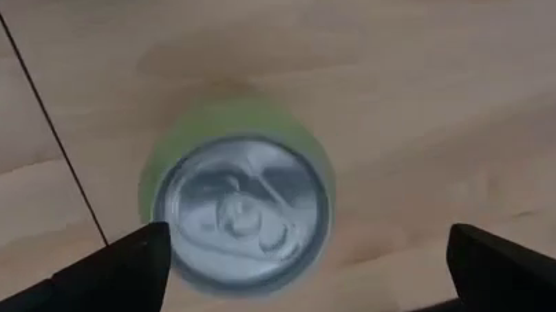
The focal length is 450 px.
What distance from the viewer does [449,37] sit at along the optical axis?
25.6 cm

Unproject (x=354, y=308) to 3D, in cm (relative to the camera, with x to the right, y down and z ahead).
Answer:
(6.0, 12.0, 34.7)

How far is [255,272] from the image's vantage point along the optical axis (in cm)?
14.1

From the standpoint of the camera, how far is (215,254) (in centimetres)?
13.8

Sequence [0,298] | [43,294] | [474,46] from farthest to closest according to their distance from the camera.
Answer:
[0,298] > [474,46] > [43,294]

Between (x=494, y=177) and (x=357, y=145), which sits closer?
(x=357, y=145)

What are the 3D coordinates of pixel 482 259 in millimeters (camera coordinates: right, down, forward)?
(42, 21, 92)

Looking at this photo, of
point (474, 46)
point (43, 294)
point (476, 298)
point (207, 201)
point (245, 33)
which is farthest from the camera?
point (474, 46)

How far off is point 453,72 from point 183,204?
19.4cm

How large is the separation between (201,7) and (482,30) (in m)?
0.159

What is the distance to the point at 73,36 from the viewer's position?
225 millimetres

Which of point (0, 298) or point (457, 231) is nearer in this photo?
point (457, 231)

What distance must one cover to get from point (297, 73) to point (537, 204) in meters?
0.226

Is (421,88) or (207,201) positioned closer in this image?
(207,201)

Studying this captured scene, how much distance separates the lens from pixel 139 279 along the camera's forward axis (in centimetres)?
8.5

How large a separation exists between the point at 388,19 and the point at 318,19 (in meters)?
0.040

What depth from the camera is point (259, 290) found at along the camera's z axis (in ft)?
0.470

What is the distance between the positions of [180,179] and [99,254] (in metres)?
0.049

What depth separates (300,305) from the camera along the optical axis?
1.113 feet

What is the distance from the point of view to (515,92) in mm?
271

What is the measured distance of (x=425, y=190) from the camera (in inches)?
12.68

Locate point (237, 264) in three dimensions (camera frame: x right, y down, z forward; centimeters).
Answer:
(-1.3, 3.4, 14.0)

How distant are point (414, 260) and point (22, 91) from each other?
0.296 m
